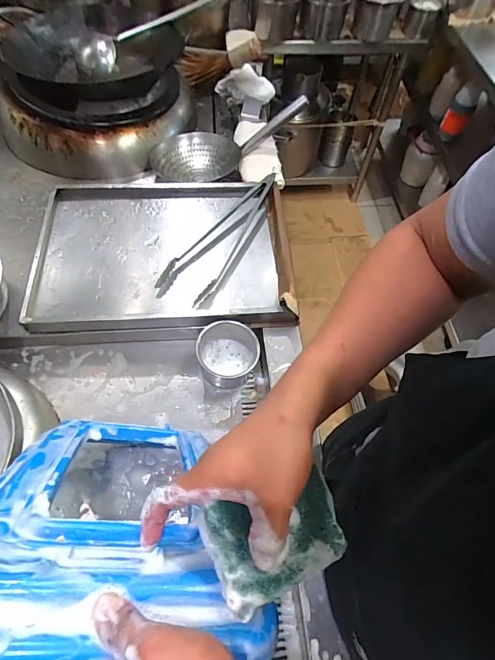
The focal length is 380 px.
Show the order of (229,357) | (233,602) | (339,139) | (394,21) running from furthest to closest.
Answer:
(339,139) > (394,21) > (229,357) > (233,602)

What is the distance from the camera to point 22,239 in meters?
0.835

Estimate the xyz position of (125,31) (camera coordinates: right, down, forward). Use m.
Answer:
(-0.332, -0.814, 1.025)

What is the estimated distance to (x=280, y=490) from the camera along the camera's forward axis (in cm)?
26.9

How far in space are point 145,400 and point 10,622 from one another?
48.4 centimetres

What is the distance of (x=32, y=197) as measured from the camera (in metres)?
0.917

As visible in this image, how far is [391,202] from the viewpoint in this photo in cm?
207.0

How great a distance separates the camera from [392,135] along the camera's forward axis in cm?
213.1

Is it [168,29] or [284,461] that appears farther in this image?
[168,29]

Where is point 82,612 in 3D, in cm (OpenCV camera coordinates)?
(-11.8, 20.1, 26.8)

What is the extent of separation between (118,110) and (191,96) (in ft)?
0.984

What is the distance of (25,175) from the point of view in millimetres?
998

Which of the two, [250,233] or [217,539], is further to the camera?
[250,233]

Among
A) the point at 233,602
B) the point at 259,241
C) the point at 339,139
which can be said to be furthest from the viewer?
the point at 339,139

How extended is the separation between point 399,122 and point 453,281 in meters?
2.209

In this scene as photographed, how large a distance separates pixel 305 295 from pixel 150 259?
1.070m

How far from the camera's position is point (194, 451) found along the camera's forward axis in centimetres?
56.6

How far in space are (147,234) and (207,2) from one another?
796 mm

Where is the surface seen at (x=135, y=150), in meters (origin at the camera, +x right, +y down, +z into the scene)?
(-0.303, -0.485, 1.017)

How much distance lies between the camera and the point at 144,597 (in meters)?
0.286

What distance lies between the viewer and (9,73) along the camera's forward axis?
92.6 centimetres

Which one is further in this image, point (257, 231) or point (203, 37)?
point (203, 37)

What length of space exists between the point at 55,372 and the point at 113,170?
1.978ft
